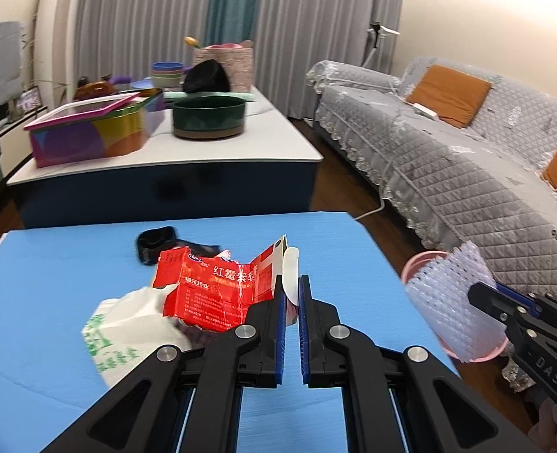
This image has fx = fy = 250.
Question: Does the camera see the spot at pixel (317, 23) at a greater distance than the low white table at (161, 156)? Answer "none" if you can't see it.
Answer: yes

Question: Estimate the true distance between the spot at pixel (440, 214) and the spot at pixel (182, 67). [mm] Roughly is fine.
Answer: 990

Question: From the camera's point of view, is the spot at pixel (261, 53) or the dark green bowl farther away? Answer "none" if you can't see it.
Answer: spot at pixel (261, 53)

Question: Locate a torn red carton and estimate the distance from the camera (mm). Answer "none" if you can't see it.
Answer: (215, 287), 144 millimeters

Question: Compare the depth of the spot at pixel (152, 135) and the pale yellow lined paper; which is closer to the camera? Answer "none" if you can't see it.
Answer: none

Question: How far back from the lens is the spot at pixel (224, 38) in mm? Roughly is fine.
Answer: 1530

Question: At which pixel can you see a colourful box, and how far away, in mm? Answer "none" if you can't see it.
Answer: (87, 132), 290 millimeters

